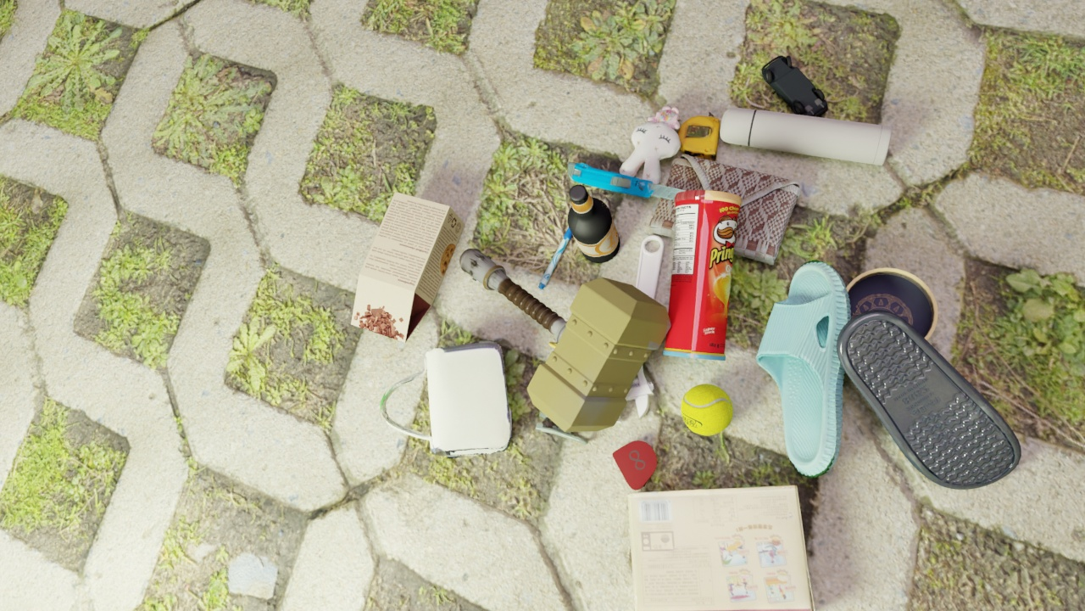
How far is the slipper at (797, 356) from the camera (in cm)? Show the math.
Opposite edges: (816, 262), (801, 474)
Actual size across the line of sight ≈ 26.5 cm
Size in the image = √((816 − 801)² + (474 − 262)²) = 213 px
Focal length ≈ 780 px
Distance = focal length × actual size / size in the image = 780 × 26.5 / 213 = 97.0 cm
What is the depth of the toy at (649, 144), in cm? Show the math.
Opposite edges: (668, 105), (643, 179)
Actual size across the line of sight ≈ 11.4 cm
Size in the image = √((668 − 643)² + (179 − 105)²) = 78 px
Distance = focal length × actual size / size in the image = 780 × 11.4 / 78 = 114.0 cm
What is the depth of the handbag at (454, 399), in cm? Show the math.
Opposite edges: (380, 407), (509, 407)
Actual size across the line of sight ≈ 17.8 cm
Size in the image = 509 − 380 = 129 px
Distance = focal length × actual size / size in the image = 780 × 17.8 / 129 = 107.6 cm
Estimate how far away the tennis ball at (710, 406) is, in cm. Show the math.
Opposite edges: (706, 383), (706, 436)
Actual size across the line of sight ≈ 6.8 cm
Size in the image = 436 − 383 = 53 px
Distance = focal length × actual size / size in the image = 780 × 6.8 / 53 = 100.1 cm
